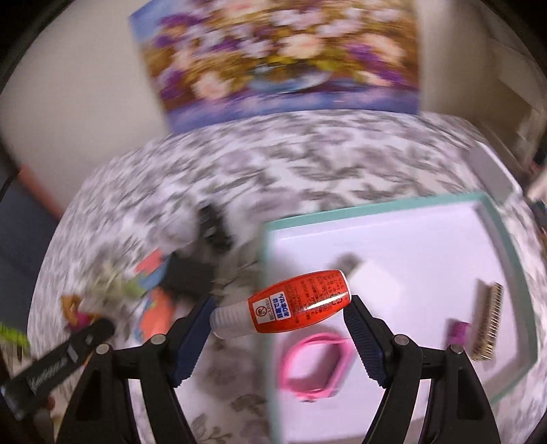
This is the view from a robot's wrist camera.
[INFO] the orange bottle aperture needed: 25 millimetres
[INFO] distance from camera to the orange bottle: 101 millimetres
